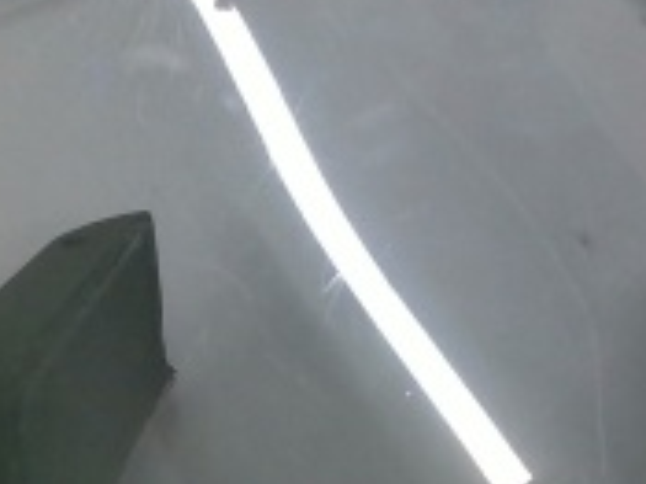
> What's the range from the camera to the surface at x=230, y=445 in mm? Just the number.
104
> Compute the norm of the vector from the tray at x=385, y=9 to the surface at x=49, y=352. Report lengths in mm. Just the number.
91
> The tray at x=385, y=9 and the surface at x=160, y=260: which of them is farther from the lens?
tray at x=385, y=9
> does the surface at x=540, y=352 exceed 50 mm in distance from the camera
yep
> Tell me the distance between the camera and the surface at x=49, y=352. Report lengths in mm. Just the number.
66
